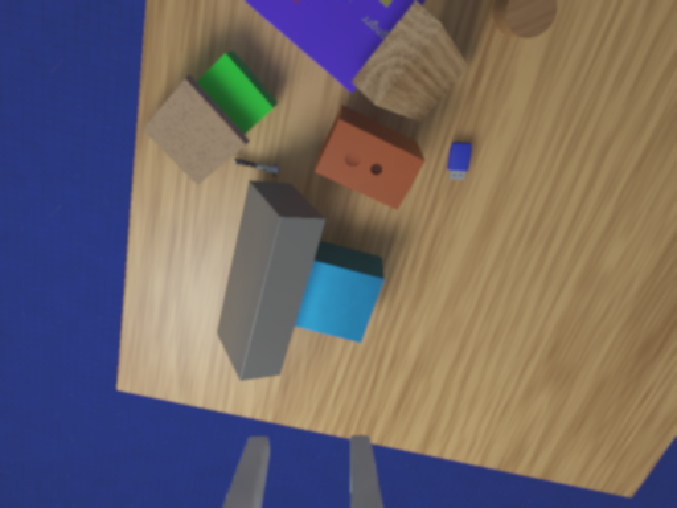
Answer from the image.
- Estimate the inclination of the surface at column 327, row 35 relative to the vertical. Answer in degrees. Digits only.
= 90
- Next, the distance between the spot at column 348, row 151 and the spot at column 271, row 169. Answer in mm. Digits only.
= 98
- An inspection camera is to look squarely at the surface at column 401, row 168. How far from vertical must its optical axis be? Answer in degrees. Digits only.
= 0
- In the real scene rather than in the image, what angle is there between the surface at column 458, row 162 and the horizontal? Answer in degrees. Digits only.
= 2
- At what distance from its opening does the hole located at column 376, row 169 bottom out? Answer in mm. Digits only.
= 8
